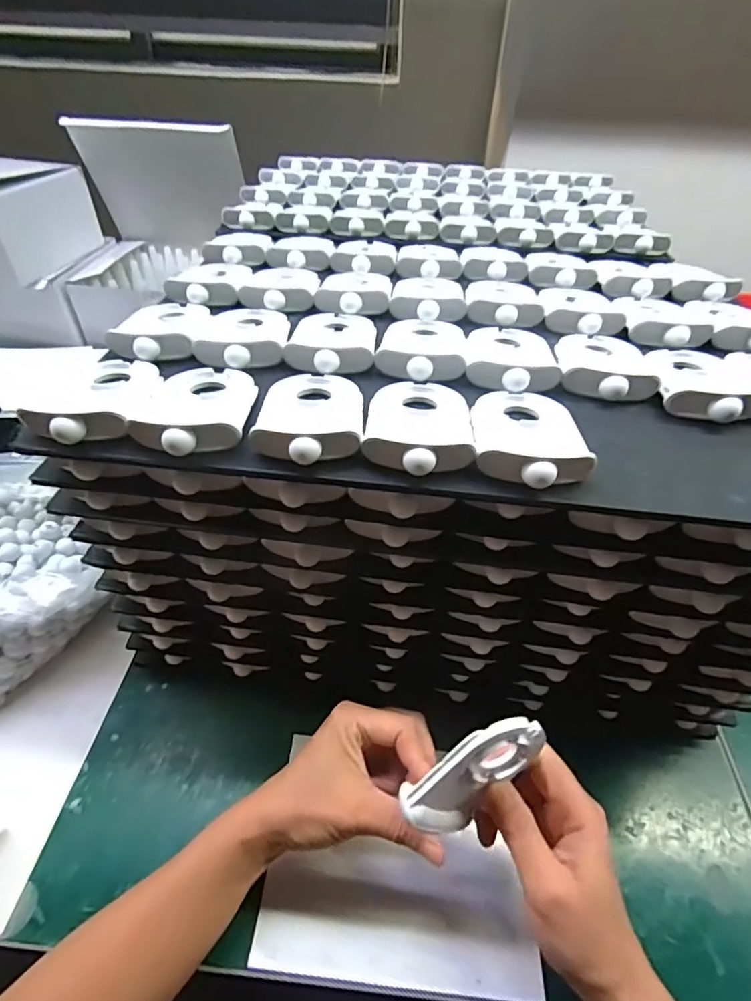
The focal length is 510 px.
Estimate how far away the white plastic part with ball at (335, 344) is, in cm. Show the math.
Endpoints: (284, 345), (375, 354)
Physical size ~ 6.2 cm
Apparent size = sqrt((375 - 284)**2 + (354 - 345)**2) = 91 px
Distance from the camera = focal length * physical size / apparent size = 510 * 6.2 / 91 = 34.7 cm
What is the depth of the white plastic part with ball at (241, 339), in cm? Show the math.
Endpoints: (195, 338), (286, 341)
Physical size ~ 6.3 cm
Apparent size = sqrt((286 - 195)**2 + (341 - 338)**2) = 91 px
Distance from the camera = focal length * physical size / apparent size = 510 * 6.3 / 91 = 35.3 cm
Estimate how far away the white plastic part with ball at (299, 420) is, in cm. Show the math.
Endpoints: (249, 431), (363, 431)
Physical size ~ 6.4 cm
Apparent size = 363 - 249 = 114 px
Distance from the camera = focal length * physical size / apparent size = 510 * 6.4 / 114 = 28.6 cm
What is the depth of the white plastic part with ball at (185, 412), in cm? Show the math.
Endpoints: (127, 421), (255, 401)
Physical size ~ 7.3 cm
Apparent size = sqrt((255 - 127)**2 + (421 - 401)**2) = 130 px
Distance from the camera = focal length * physical size / apparent size = 510 * 7.3 / 130 = 28.6 cm
